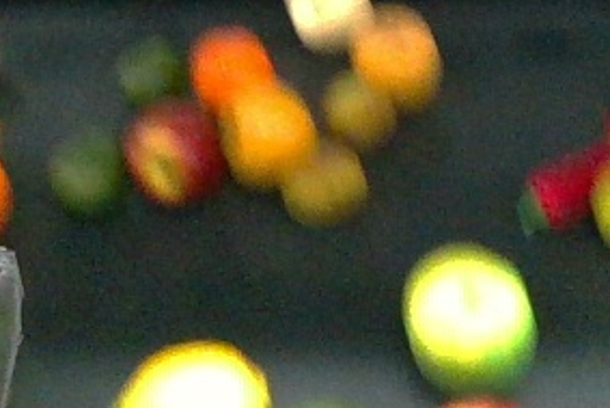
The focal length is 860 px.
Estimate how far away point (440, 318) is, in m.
0.548
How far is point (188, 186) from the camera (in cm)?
70.8
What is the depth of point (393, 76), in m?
0.822
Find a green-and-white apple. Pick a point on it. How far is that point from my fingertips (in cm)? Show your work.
Where the fingertips would meet: pixel (357, 284), depth ~ 10.0 cm
Green-and-white apple: pixel (466, 305), depth ~ 54.8 cm
Ahead = object depth - fingertip depth = 54.8 - 10.0 = 44.8 cm
Right of the fingertips ~ 10.5 cm
Down from the fingertips ~ 11.4 cm
Straight-line distance = sqrt(ahead**2 + right**2 + down**2) = sqrt(44.8**2 + 10.5**2 + 11.4**2) = 47.4 cm
